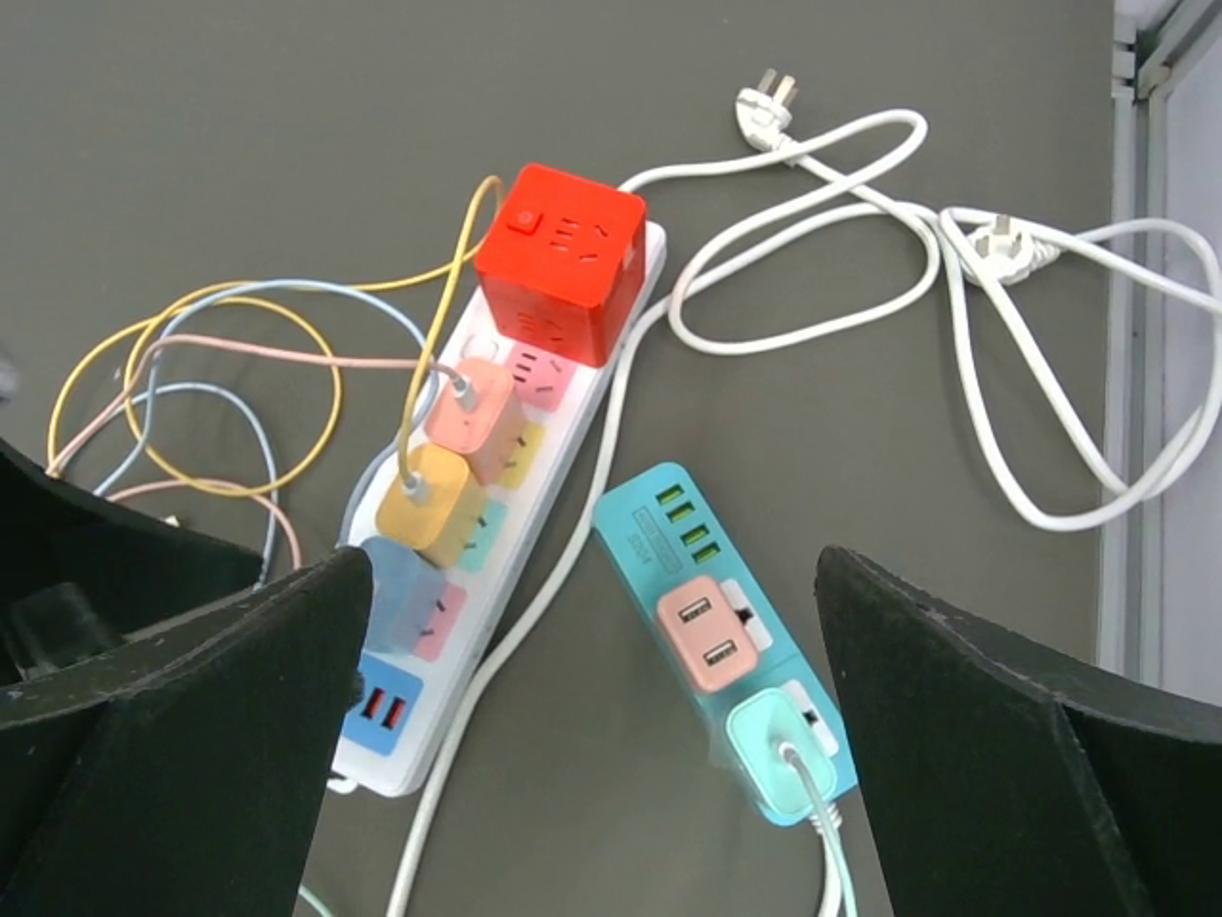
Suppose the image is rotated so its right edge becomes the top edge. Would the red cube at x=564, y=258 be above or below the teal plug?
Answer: below
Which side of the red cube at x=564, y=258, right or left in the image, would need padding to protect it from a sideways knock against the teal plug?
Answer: right
